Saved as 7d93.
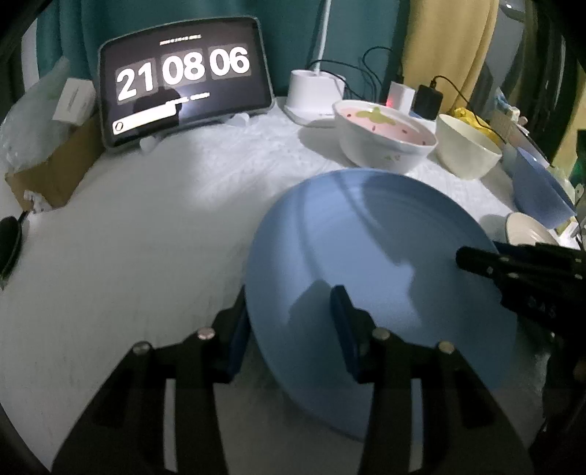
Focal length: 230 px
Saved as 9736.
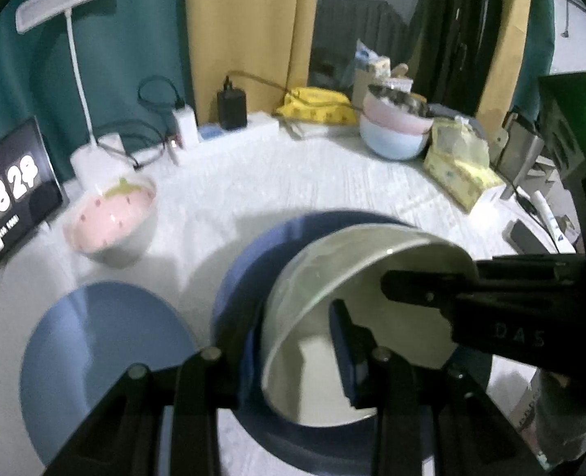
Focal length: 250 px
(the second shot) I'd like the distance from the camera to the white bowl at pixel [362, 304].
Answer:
6.4 in.
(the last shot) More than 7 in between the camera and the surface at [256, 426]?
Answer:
No.
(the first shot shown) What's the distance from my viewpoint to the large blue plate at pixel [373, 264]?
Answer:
5.7 in.
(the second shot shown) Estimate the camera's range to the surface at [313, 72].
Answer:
25.8 in.
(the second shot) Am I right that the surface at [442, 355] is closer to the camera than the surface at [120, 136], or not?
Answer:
Yes.
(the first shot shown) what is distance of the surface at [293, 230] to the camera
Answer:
5.7 in.
